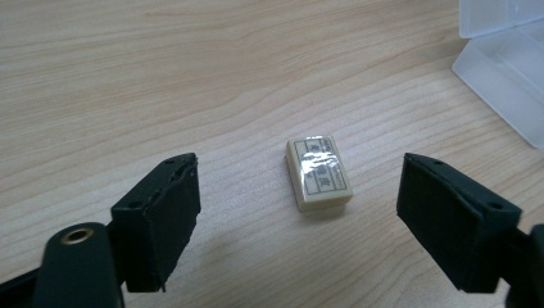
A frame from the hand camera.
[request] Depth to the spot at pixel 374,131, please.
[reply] 15.3 centimeters.
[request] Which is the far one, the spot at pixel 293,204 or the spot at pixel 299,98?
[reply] The spot at pixel 299,98.
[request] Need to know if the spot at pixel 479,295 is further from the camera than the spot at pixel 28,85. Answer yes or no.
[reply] No.
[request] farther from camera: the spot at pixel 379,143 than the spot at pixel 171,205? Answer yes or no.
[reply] Yes.
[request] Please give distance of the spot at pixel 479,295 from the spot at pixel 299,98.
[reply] 12.1 centimeters.
